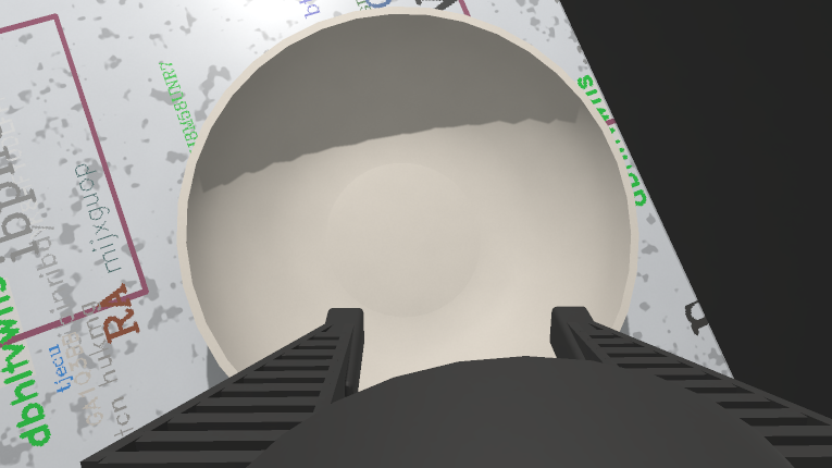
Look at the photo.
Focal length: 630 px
wrist cam: point (259, 15) above or below the jaws' center line, how far
up 58 mm
Looking at this frame, how far are the fingertips from the bowl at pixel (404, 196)?
136 mm
Left or right: where is point (197, 286) relative to the jaws?
left
